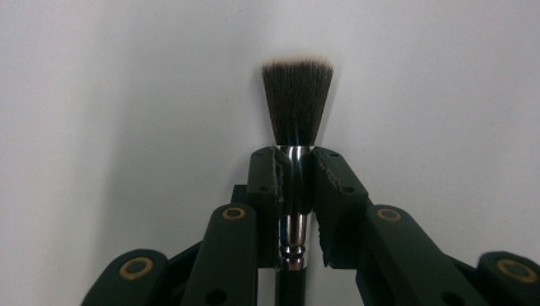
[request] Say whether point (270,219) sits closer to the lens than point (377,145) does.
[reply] yes
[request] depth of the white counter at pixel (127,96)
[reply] 11.1 cm
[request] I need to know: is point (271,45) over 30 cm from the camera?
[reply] no
